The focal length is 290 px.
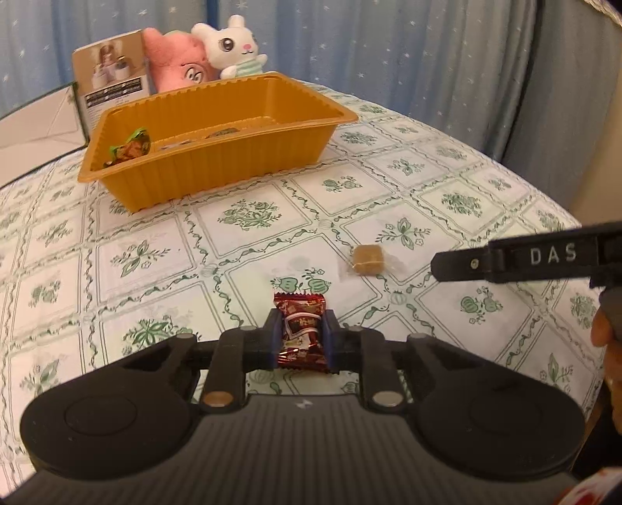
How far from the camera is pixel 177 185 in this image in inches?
9.78

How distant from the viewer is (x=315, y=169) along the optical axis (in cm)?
30.6

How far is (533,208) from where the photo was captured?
0.904 feet

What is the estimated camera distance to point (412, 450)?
43 mm

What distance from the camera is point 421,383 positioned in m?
0.072

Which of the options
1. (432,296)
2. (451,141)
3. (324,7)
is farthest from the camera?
(324,7)

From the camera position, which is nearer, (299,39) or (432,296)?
(432,296)

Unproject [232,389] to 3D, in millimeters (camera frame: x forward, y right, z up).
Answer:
(64, -17, -35)

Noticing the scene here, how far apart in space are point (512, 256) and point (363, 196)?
178 mm

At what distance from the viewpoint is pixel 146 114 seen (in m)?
0.326

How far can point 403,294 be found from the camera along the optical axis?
189 mm

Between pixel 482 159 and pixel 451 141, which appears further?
pixel 451 141

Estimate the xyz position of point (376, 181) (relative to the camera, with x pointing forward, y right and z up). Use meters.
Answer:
(0.294, 0.077, 0.067)

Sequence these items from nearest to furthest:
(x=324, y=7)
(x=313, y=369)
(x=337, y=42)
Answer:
(x=313, y=369) → (x=324, y=7) → (x=337, y=42)

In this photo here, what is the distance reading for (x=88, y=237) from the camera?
0.726ft

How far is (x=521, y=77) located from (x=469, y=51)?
26.8 centimetres

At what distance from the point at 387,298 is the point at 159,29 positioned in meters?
0.775

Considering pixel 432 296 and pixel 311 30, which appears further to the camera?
pixel 311 30

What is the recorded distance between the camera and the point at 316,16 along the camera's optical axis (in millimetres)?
644

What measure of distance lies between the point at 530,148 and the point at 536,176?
0.120 m

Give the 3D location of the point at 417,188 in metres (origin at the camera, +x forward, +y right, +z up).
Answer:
(0.290, 0.122, 0.061)

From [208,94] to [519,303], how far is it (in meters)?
0.438

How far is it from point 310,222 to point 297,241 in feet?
0.081
